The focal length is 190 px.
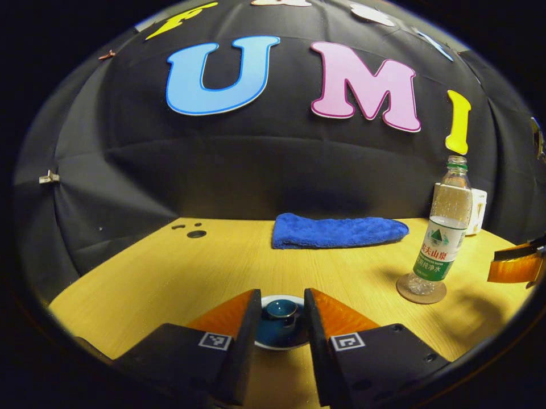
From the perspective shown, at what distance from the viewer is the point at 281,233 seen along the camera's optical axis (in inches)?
15.89

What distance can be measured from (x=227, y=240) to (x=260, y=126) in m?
0.324

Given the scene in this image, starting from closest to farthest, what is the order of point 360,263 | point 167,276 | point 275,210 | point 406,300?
point 406,300, point 167,276, point 360,263, point 275,210

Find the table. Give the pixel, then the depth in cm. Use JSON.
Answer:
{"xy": [170, 272], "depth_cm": 25.8}

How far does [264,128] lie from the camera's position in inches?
15.86

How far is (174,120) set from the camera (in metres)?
0.384

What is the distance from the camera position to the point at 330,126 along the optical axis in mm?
392

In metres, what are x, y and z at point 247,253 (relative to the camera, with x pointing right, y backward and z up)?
(-0.053, -0.353, -0.114)

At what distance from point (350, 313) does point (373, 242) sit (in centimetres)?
31.9

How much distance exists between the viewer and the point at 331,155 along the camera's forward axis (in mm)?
425

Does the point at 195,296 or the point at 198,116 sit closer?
the point at 195,296

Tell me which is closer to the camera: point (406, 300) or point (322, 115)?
point (406, 300)

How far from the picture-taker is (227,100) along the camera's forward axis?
36.1 centimetres

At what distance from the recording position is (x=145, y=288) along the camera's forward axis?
0.199m

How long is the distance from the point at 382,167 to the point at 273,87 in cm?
37.6

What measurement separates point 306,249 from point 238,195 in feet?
0.824

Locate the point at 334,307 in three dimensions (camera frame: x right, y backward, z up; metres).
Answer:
(0.044, -0.104, -0.084)

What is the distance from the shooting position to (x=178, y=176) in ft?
1.539
